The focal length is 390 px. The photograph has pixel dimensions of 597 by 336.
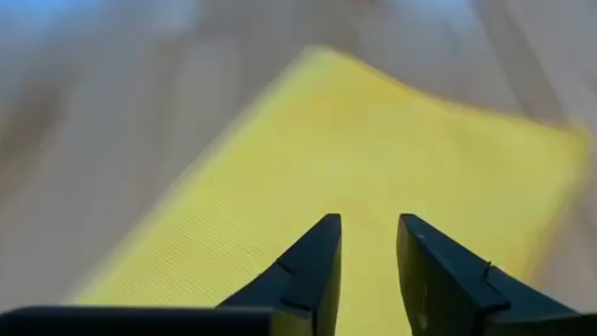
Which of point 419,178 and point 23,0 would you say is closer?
point 419,178

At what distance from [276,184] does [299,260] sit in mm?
171

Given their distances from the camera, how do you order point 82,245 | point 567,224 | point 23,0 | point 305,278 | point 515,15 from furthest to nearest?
1. point 23,0
2. point 515,15
3. point 82,245
4. point 567,224
5. point 305,278

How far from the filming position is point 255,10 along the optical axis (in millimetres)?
354

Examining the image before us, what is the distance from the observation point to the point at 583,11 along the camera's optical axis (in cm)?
28.1

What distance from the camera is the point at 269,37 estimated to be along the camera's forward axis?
0.329 metres

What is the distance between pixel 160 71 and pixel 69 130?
8.2 centimetres

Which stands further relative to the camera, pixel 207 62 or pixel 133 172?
pixel 207 62

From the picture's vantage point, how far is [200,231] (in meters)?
0.237

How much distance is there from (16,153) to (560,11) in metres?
0.429

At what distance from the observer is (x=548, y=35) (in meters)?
0.273

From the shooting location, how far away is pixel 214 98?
30.0 cm

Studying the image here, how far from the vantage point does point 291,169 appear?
0.817 feet

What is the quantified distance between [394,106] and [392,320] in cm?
14.0

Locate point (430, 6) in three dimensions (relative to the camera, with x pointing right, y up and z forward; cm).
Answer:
(11.0, 13.4, 31.4)

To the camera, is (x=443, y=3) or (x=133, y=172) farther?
(x=443, y=3)

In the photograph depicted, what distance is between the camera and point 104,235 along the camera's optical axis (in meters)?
0.249

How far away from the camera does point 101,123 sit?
307mm

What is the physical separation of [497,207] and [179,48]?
0.279 metres

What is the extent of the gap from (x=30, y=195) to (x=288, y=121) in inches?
7.19

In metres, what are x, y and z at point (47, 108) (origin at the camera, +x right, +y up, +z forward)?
(-0.200, 0.047, 0.329)

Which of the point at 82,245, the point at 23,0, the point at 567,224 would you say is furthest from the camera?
the point at 23,0

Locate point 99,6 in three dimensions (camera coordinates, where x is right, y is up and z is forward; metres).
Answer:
(-0.197, 0.161, 0.404)
